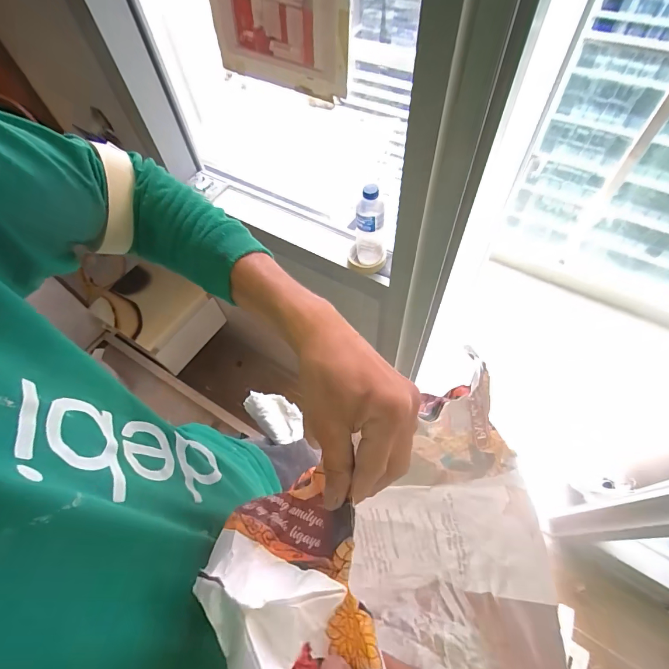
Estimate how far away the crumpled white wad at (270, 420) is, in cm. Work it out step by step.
Edges: (251, 390), (293, 442)
Actual span ~ 11.8 cm
Span in pixels = sqrt((293 - 251)**2 + (442 - 390)**2) = 67 px
Focal length ~ 360 px
Distance = focal length * actual span / span in pixels = 360 * 11.8 / 67 = 63.4 cm
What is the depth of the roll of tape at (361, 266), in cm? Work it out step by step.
Edges: (347, 256), (385, 264)
Actual span ~ 9.3 cm
Span in pixels = sqrt((385 - 347)**2 + (264 - 256)**2) = 39 px
Distance = focal length * actual span / span in pixels = 360 * 9.3 / 39 = 85.8 cm
